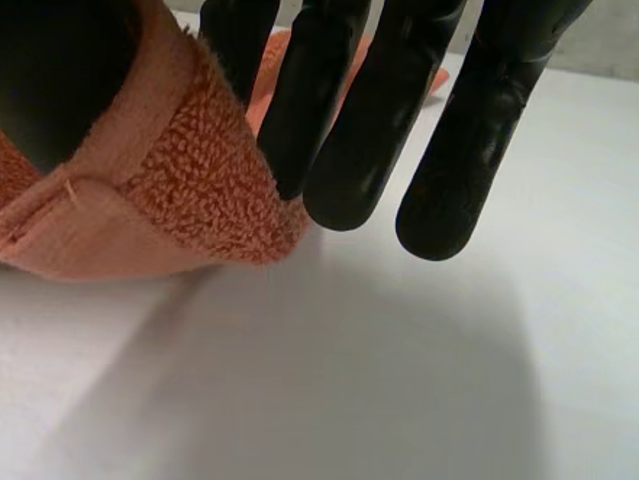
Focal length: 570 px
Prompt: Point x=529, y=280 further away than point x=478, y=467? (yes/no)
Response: Yes

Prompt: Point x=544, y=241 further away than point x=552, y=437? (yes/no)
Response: Yes

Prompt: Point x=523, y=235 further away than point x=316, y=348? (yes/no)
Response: Yes

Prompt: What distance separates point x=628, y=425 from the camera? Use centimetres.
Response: 17.4cm

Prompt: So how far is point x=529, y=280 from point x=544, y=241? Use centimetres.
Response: 3.3cm

